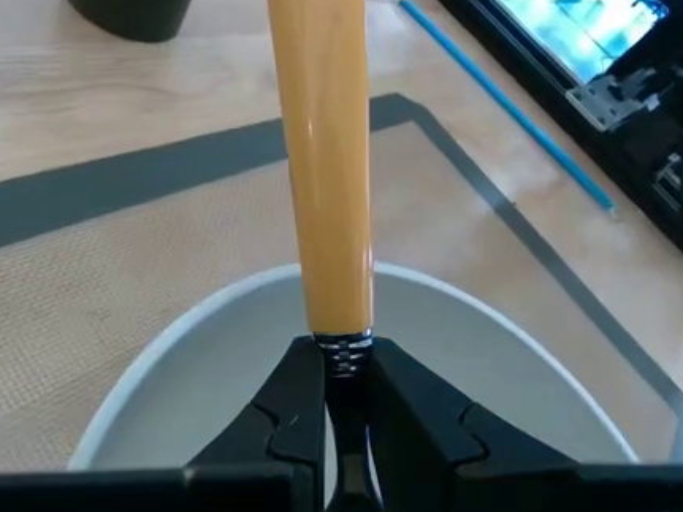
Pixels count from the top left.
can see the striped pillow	no
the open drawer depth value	not in view
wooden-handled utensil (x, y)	(320,151)
